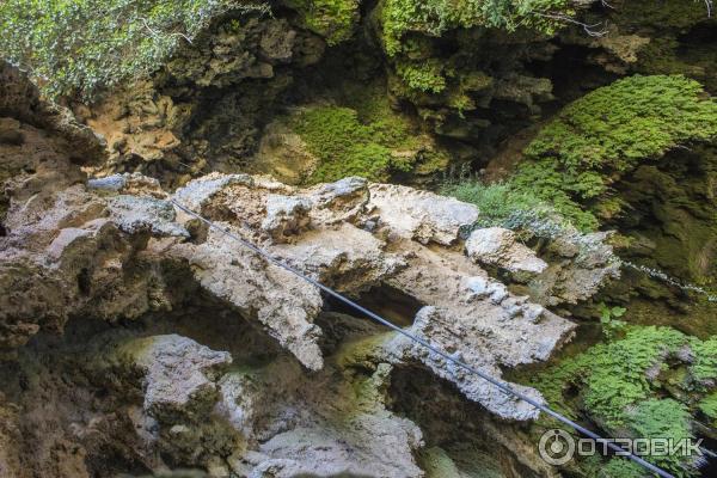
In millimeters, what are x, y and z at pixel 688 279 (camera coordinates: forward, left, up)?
(6922, -4649, -563)

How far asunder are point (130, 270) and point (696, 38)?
813 cm

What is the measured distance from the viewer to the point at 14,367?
2555 millimetres

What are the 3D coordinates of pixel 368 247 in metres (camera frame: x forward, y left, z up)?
(3.95, -0.08, -0.07)

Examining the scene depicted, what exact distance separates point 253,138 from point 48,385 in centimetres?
437

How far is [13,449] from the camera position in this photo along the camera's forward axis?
2266 millimetres

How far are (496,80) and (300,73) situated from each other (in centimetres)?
266

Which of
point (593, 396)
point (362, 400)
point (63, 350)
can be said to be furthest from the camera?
point (593, 396)

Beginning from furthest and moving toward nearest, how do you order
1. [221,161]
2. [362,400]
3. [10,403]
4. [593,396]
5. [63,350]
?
1. [221,161]
2. [593,396]
3. [362,400]
4. [63,350]
5. [10,403]

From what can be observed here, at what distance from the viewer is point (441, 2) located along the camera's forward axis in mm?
5477

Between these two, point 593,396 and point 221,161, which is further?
point 221,161

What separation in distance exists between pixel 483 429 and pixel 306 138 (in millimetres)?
4324

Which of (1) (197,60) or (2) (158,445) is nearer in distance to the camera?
(2) (158,445)

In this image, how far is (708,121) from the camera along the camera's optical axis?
630 centimetres

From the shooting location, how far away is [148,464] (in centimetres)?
269

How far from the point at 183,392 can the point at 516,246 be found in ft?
11.3

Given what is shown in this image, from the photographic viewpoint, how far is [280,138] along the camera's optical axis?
260 inches

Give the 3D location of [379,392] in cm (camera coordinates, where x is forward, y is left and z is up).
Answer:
(355, -15, -111)

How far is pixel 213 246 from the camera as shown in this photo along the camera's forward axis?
3457 mm

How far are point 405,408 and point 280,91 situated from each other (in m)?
4.50

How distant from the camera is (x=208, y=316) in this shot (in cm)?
349

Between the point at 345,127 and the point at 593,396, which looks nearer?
the point at 593,396

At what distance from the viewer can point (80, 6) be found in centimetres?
501
